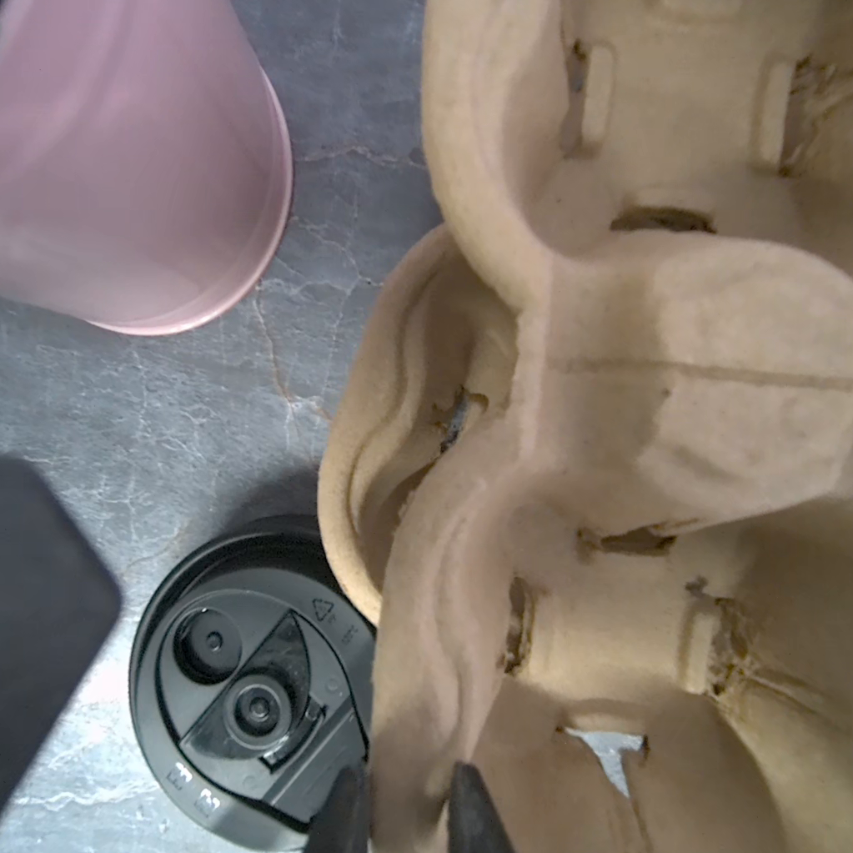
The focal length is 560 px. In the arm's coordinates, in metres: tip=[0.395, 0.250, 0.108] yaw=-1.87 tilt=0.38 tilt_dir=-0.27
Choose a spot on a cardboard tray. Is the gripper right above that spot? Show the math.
Cardboard tray: at (724, 515)
Spot straight below the gripper: (398, 800)
Offset right in the image ≈ 0.048 m
Offset up in the image ≈ 0.046 m
Image right, in the arm's axes = (cos(yaw), sin(yaw)) = (cos(-1.87), sin(-1.87)) = (-0.295, -0.956)
Image up, in the arm's axes = (-sin(yaw), cos(yaw)) = (0.956, -0.295)
Move = offset right × image right + offset up × image up = 0.048 × (-0.295, -0.956) + 0.046 × (0.956, -0.295) = (0.030, -0.059) m
New position = tip + move = (0.395, 0.250) + (0.030, -0.059) = (0.425, 0.191) m
Distance to move = √(0.030² + (-0.059)²) = 0.066 m
Lined up (within 0.02 m)? 0.066 ≥ 0.02, so no
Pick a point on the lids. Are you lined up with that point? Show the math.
Lids: at (250, 681)
Spot straight below the gripper: (398, 800)
Offset right in the image ≈ -0.040 m
Offset up in the image ≈ -0.004 m
Image right, in the arm's axes = (cos(yaw), sin(yaw)) = (cos(-1.87), sin(-1.87)) = (-0.295, -0.956)
Image up, in the arm's axes = (-sin(yaw), cos(yaw)) = (0.956, -0.295)
Move = offset right × image right + offset up × image up = -0.040 × (-0.295, -0.956) + (-0.004) × (0.956, -0.295) = (0.008, 0.039) m
New position = tip + move = (0.395, 0.250) + (0.008, 0.039) = (0.403, 0.289) m
Distance to move = √(0.008² + 0.039²) = 0.040 m
Lined up (within 0.02 m)? 0.040 ≥ 0.02, so no
